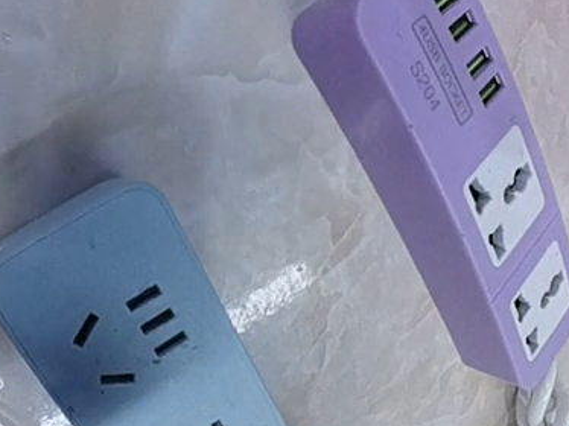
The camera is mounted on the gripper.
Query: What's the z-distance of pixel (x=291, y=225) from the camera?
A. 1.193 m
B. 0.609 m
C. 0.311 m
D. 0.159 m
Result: D.
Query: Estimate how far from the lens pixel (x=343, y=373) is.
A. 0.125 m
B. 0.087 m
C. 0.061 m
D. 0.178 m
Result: D.
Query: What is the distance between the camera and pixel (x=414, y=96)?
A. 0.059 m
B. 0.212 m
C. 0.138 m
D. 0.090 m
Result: C.
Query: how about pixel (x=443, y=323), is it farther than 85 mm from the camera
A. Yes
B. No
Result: A.
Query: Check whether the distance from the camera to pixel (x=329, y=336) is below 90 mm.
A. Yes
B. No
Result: B.
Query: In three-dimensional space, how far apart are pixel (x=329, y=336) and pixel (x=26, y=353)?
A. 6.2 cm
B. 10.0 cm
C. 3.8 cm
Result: B.
